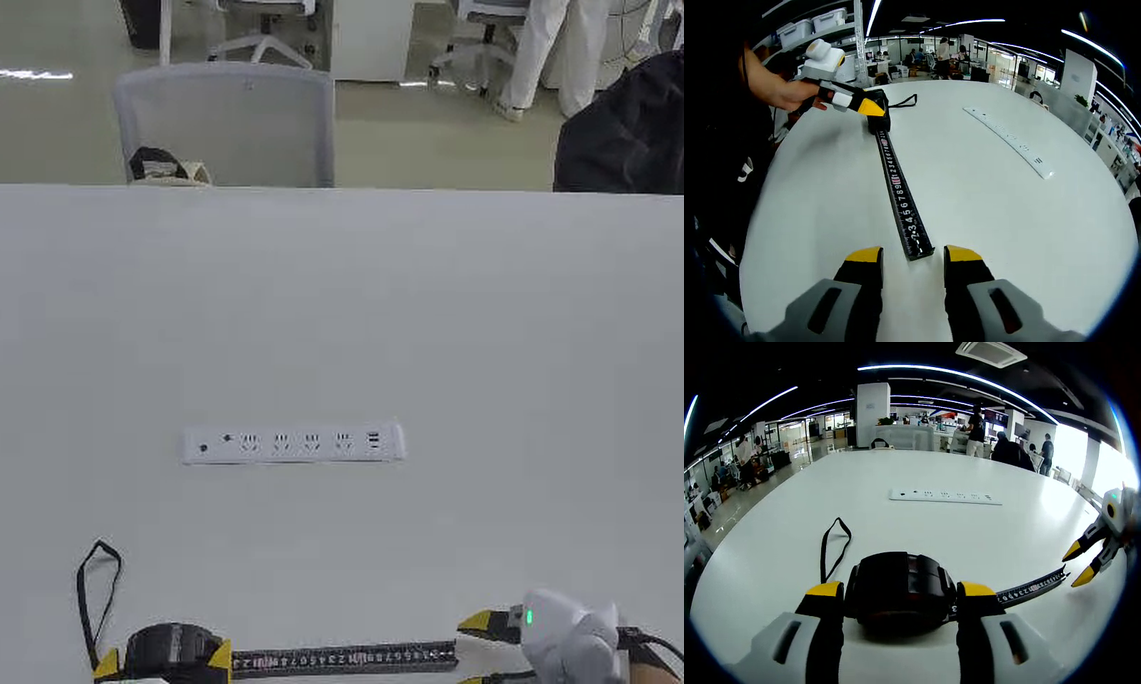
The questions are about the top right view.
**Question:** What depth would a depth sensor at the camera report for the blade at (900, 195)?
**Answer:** 175 millimeters

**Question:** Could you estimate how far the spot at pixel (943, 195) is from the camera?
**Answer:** 185 millimeters

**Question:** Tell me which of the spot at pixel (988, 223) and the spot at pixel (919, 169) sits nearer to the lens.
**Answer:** the spot at pixel (988, 223)

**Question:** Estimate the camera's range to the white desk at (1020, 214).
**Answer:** 158 millimeters

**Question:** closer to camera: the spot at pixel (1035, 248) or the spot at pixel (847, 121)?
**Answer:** the spot at pixel (1035, 248)

